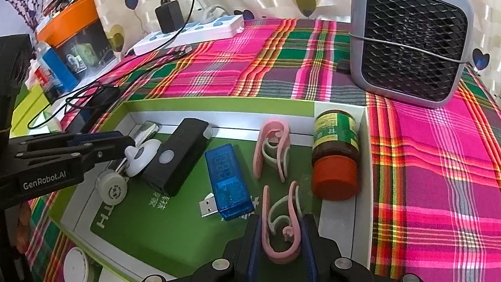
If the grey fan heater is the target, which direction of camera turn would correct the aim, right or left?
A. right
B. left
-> A
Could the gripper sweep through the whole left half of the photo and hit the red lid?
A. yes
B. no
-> B
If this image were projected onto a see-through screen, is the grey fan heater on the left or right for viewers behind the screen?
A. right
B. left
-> B
